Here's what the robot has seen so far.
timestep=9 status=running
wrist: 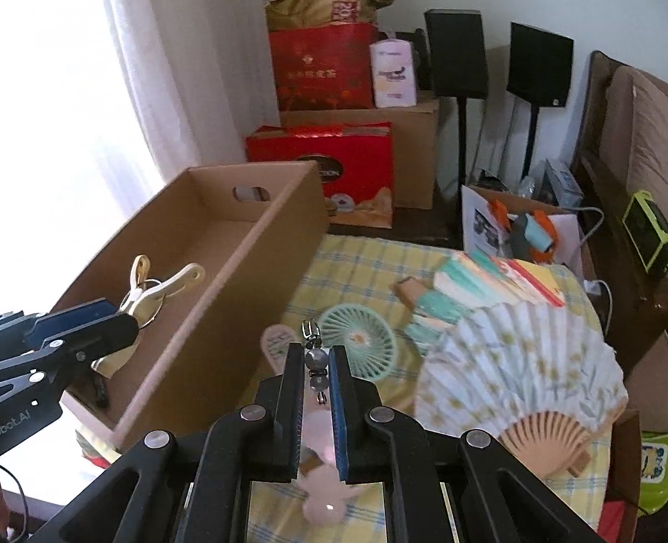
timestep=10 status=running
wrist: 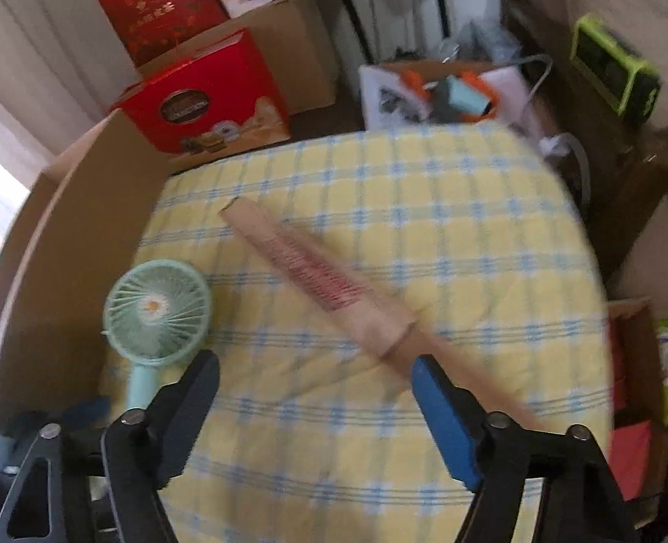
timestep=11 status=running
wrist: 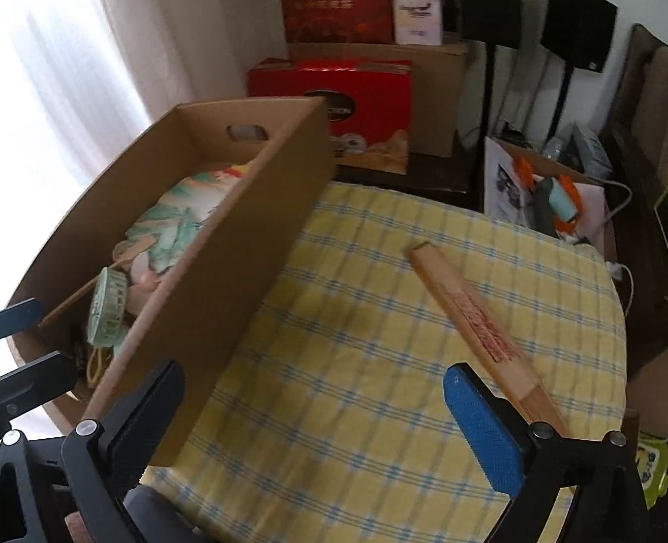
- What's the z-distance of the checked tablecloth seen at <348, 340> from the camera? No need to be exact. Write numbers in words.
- twenty-seven centimetres
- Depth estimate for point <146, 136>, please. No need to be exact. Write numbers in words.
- thirty-four centimetres
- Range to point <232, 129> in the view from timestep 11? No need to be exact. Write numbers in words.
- thirty-nine centimetres
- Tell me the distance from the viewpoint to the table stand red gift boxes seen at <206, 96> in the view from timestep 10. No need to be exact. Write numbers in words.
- forty-eight centimetres
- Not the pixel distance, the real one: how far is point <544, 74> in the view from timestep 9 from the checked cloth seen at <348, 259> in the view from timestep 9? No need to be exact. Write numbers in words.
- seventy-six centimetres
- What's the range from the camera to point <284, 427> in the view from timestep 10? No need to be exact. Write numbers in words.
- seventeen centimetres
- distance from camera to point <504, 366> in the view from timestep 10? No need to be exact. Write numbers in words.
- sixteen centimetres
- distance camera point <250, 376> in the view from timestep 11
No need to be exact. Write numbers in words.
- twenty-six centimetres
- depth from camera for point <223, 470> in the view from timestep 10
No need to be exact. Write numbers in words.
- sixteen centimetres
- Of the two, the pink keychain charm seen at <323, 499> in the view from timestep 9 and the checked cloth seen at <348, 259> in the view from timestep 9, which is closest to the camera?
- the pink keychain charm
